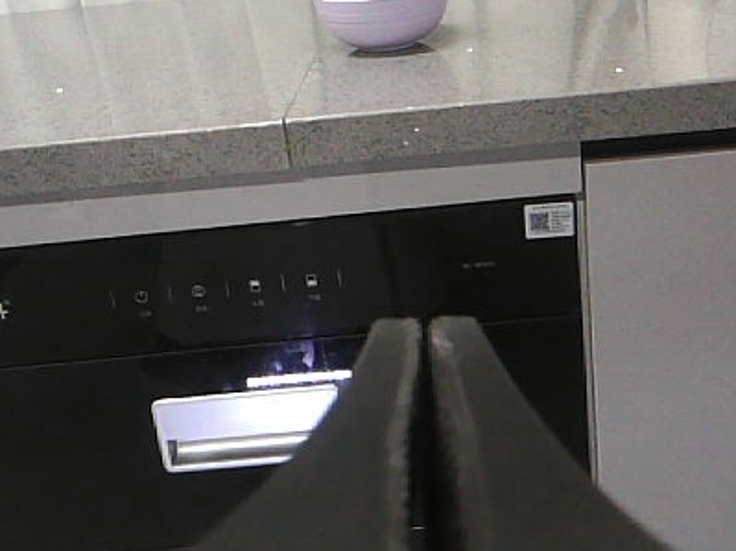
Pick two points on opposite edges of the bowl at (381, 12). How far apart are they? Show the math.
Physical size ~ 11.6 cm
Edges: (319, 18), (444, 7)
Apparent size = sqrt((444 - 319)**2 + (18 - 7)**2) = 125 px
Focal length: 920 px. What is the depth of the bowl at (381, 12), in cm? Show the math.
Distance = focal length * physical size / apparent size = 920 * 11.6 / 125 = 85.4 cm
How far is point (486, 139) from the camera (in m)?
0.698
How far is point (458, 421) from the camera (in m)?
0.092
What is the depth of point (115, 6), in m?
1.282
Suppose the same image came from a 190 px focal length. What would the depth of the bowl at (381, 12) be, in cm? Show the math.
Distance = focal length * physical size / apparent size = 190 * 11.6 / 125 = 17.6 cm
